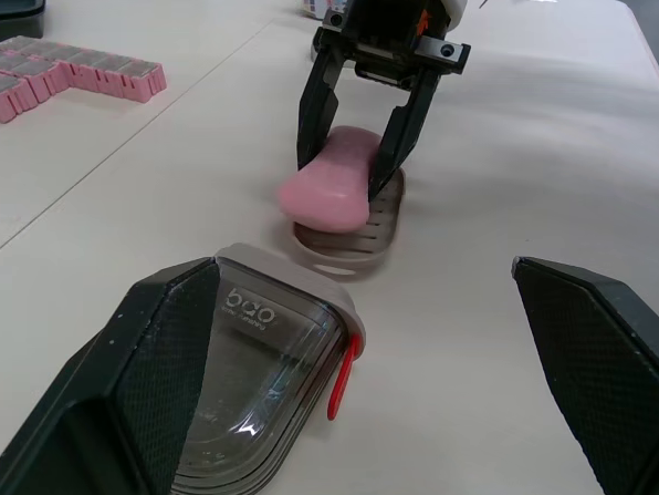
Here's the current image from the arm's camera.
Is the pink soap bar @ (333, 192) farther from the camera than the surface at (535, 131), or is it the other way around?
the surface at (535, 131)

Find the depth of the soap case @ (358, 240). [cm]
~24.6 cm

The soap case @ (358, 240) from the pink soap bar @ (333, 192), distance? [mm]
~34 mm

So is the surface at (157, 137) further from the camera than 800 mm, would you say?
no

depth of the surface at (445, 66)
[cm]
~22.7 cm

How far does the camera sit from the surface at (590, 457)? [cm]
~7.3 cm

